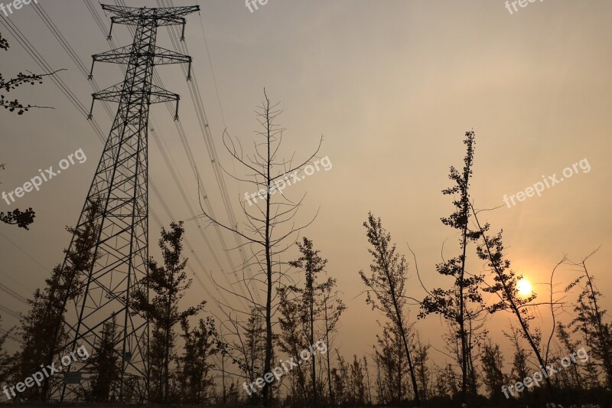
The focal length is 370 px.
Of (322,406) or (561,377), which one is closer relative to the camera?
(322,406)

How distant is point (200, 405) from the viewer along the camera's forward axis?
23.6ft

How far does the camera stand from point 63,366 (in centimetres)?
1719

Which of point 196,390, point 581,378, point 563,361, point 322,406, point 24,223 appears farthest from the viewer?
point 581,378

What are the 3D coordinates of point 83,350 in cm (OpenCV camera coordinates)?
(-1120, 734, 1841)

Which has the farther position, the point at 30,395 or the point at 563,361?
the point at 30,395

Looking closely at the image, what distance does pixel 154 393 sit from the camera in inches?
1072

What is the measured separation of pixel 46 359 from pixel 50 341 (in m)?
1.09

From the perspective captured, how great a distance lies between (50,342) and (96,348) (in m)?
9.57

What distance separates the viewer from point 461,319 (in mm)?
13570

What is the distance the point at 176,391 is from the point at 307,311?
1587 cm

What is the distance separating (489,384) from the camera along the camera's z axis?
1001 inches

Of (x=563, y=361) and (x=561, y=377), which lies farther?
(x=561, y=377)

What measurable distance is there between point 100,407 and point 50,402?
3.31 feet

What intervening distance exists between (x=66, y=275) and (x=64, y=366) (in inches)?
202

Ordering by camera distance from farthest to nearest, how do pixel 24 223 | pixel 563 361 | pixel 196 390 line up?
pixel 196 390, pixel 563 361, pixel 24 223

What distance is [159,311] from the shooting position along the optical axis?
19688mm

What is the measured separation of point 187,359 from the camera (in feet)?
90.7

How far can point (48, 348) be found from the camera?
2203 centimetres

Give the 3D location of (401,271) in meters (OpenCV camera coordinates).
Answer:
(5.44, 3.84, 20.92)

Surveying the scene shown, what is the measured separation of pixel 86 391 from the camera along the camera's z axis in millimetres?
15516

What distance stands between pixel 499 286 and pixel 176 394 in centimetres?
2500

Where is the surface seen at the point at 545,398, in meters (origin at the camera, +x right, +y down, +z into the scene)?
(8.70, 7.07, 13.34)
